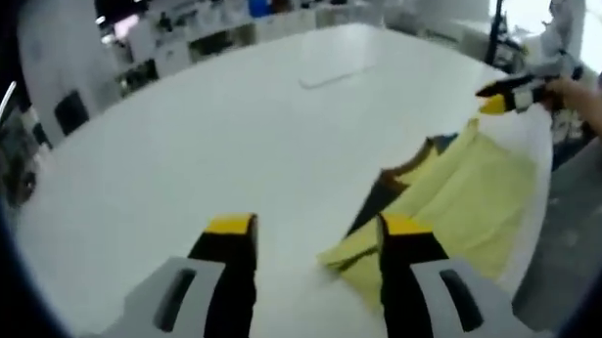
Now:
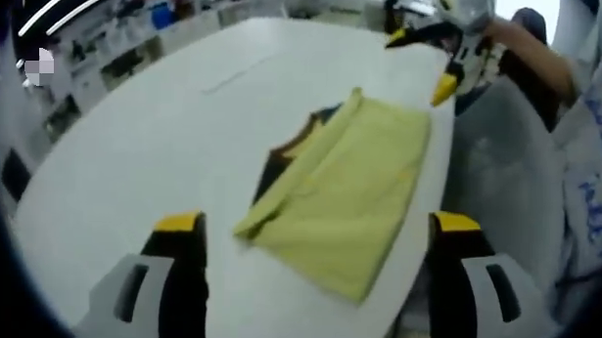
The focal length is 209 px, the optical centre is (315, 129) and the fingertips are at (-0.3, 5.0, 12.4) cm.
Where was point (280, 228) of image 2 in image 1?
[374, 266]
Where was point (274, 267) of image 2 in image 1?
[356, 309]
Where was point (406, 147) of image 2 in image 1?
[512, 196]
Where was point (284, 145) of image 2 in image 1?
[397, 167]
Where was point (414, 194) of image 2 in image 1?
[511, 251]
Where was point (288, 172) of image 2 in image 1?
[398, 201]
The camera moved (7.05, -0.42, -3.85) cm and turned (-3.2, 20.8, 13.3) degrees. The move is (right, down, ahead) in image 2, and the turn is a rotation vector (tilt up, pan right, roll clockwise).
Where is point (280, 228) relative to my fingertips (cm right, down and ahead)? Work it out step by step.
Same point in image 1: (374, 266)
Lens distortion: too large to triangulate
Estimated depth ≈ 23.9 cm
Right of the camera ≈ -4.4 cm
Down from the camera ≈ 12.5 cm
Offset = (right, down, depth) - fingertips = (-4.4, 12.5, 23.9) - (-0.3, 5.0, 12.4) = (-4.1, 7.5, 11.5) cm
Between the fingers? no
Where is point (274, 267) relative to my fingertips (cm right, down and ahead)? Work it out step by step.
Same point in image 1: (356, 309)
Lens distortion: too large to triangulate
Estimated depth ≈ 20.5 cm
Right of the camera ≈ -4.9 cm
Down from the camera ≈ 16.4 cm
Offset = (right, down, depth) - fingertips = (-4.9, 16.4, 20.5) - (-0.3, 5.0, 12.4) = (-4.6, 11.4, 8.1) cm
Between the fingers? no
